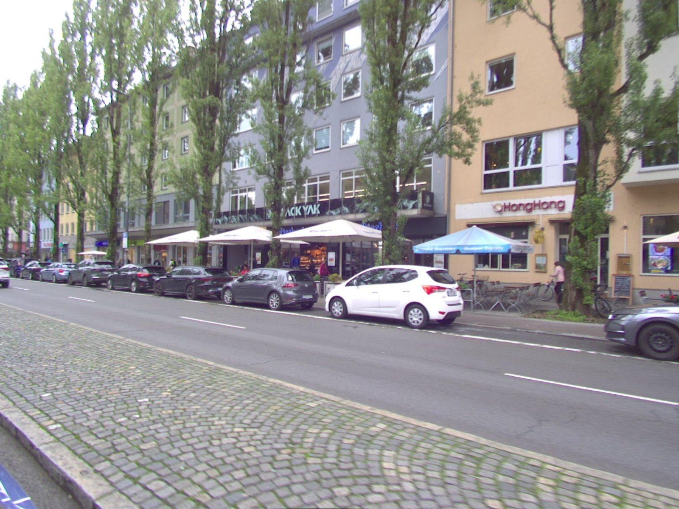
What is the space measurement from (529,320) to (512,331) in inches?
79.0

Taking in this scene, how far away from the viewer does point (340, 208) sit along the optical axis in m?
24.8

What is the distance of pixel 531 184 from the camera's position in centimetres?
1960

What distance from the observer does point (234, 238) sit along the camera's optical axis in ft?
76.6

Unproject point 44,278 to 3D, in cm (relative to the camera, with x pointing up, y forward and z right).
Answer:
(-170, 2945, -2109)

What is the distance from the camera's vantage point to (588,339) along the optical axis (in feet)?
32.0

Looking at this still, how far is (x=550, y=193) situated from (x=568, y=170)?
47.1 inches

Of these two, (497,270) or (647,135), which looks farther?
(497,270)

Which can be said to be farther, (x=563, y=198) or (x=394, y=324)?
(x=563, y=198)

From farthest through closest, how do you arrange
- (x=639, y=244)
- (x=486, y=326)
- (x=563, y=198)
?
(x=563, y=198), (x=639, y=244), (x=486, y=326)

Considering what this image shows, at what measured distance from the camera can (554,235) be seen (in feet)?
61.9

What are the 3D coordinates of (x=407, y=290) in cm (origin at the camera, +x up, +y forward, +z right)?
(-91, 1104, 175)

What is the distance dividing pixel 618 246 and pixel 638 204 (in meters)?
1.70

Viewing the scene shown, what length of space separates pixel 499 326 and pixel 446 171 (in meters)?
12.5

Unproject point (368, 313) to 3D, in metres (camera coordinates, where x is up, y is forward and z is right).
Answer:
(-1.59, 11.79, 0.81)

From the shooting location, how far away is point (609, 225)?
13078 mm

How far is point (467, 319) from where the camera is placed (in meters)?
12.5

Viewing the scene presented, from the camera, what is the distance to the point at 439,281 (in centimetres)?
1081

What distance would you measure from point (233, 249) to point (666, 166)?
28.8 meters

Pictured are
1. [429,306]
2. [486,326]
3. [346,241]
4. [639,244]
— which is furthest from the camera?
[346,241]

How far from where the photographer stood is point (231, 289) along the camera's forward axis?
15.9 meters

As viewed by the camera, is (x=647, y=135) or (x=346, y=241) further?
(x=346, y=241)

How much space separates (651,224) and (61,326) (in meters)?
19.7
